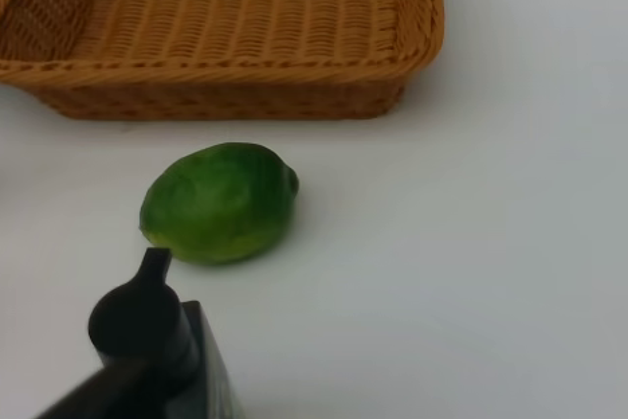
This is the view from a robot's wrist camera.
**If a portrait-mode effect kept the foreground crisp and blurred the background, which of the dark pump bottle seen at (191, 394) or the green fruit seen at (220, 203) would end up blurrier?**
the green fruit

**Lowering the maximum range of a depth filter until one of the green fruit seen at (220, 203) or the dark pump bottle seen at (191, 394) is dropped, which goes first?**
the green fruit

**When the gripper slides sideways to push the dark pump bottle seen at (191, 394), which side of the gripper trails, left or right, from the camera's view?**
right

